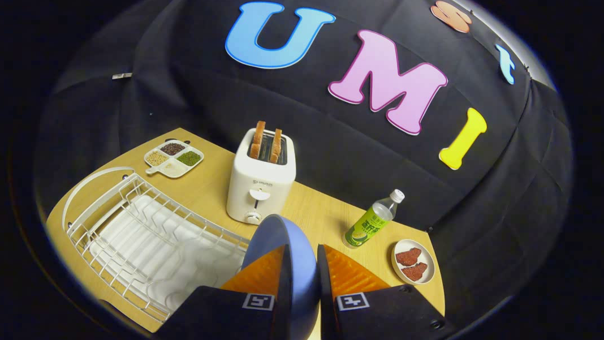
Find the depth of the toaster at [261, 179].
a: 12.5 inches
b: 26.7 inches
a
Pick the nearer of the table at [206, 187] and the spot at [198, 119].
a: the table at [206, 187]
b: the spot at [198, 119]
a
Tell me: the spot at [203, 104] or the spot at [155, 192], which is nearer the camera?
a: the spot at [155, 192]
b: the spot at [203, 104]
a
What's the distance to the spot at [454, 239] from the camera position?
a: 54.4 inches
b: 254.8 inches
c: 25.2 inches
d: 117.8 inches
c
For the log: distance between the toaster at [261, 179] and the table at [206, 187]?
a: 8.5 inches
b: 4.7 inches
a
Please estimate how far the spot at [198, 119] lies from the spot at [196, 101].
a: 5.3 inches
b: 3.0 inches
c: 1.8 inches
d: 9.1 inches
b
